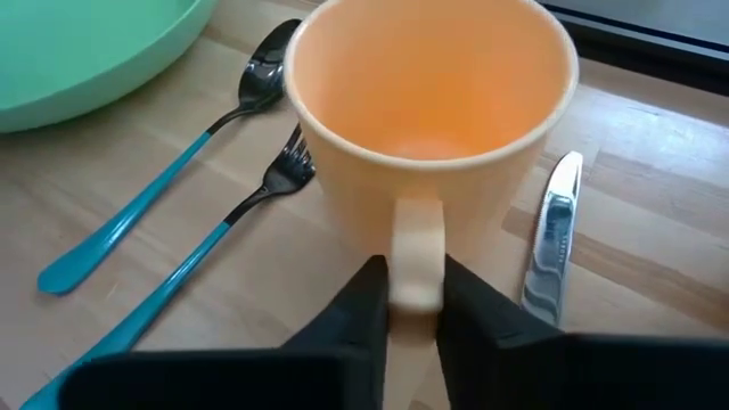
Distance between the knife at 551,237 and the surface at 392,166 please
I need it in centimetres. 11.2 cm
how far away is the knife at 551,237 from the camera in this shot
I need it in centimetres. 16.7 cm
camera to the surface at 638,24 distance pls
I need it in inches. 8.8 in
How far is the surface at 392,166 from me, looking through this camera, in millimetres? 89 mm
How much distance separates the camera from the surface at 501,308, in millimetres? 70 mm
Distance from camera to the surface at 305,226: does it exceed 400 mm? no
